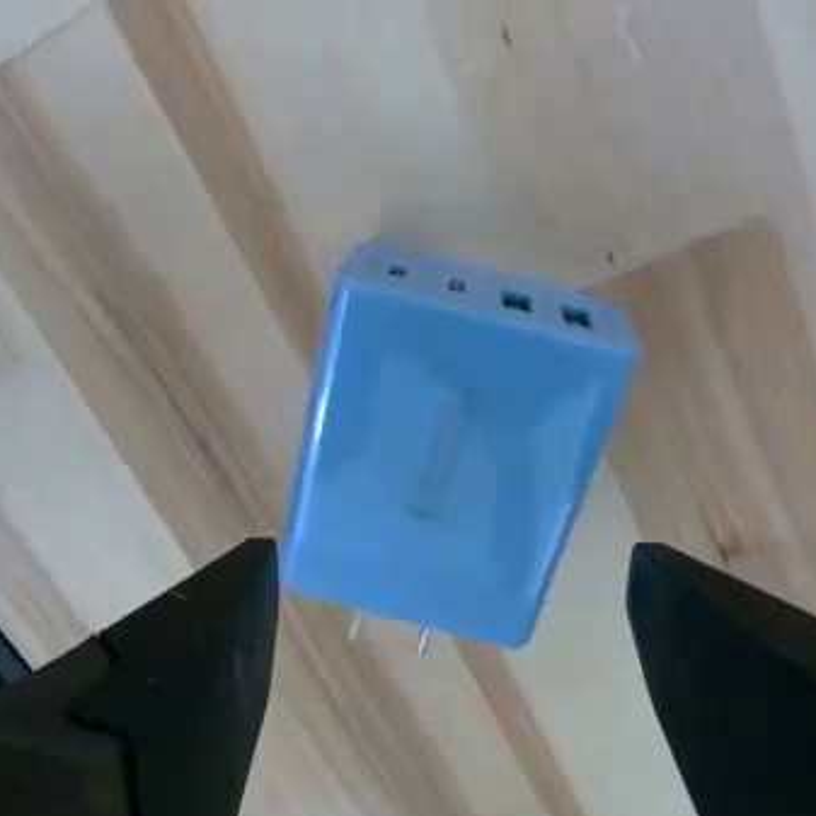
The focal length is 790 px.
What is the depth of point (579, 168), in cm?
12.0
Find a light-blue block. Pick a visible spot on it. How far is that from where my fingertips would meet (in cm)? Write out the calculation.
Where the fingertips would meet: pixel (459, 577), depth ~ 10.9 cm
Light-blue block: pixel (480, 361), depth ~ 10.8 cm
Forward = object depth - fingertip depth = 10.8 - 10.9 = -0.1 cm
Right of the fingertips ~ 0.3 cm
Down from the fingertips ~ -3.0 cm
Distance = sqrt(forward**2 + right**2 + down**2) = sqrt((-0.1)**2 + 0.3**2 + (-3.0)**2) = 3.0 cm
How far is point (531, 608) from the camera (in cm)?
12.3
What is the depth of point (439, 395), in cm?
11.1
